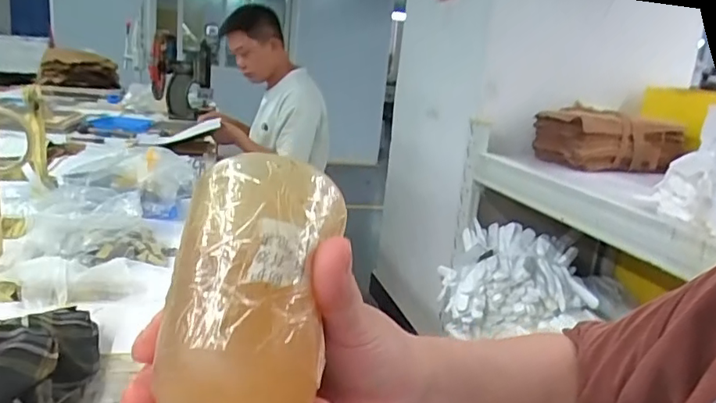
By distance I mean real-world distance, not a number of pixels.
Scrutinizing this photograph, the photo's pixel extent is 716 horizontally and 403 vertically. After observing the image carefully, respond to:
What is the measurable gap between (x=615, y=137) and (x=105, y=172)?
4.439 feet

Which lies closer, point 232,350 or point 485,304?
point 232,350

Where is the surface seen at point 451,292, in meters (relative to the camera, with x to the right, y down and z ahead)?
(0.300, 0.293, 1.723)

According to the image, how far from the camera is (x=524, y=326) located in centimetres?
155.2

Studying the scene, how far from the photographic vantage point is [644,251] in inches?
39.95

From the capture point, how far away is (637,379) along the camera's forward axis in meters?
0.278

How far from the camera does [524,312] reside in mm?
1554

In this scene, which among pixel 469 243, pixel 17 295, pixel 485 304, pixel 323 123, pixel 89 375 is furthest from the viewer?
pixel 323 123

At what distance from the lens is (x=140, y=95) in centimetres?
263.1

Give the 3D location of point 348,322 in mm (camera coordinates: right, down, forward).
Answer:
(-4, 48, 213)

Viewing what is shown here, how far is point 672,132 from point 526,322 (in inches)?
28.78

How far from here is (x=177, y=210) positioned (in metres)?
1.149

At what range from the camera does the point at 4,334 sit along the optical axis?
51.3cm

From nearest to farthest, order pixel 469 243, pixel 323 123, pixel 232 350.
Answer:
pixel 232 350 < pixel 469 243 < pixel 323 123

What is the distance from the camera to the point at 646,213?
1120 mm

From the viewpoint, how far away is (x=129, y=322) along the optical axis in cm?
73.5

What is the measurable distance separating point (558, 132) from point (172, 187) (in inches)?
43.66

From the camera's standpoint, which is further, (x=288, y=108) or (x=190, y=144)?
(x=288, y=108)

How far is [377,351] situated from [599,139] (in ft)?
5.023

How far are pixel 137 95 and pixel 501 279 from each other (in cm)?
201.4

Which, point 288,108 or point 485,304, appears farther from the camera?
point 288,108

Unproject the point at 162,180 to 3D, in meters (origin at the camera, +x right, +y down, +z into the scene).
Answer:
(-0.403, -0.044, 1.103)

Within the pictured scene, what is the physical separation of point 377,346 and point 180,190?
102.4cm
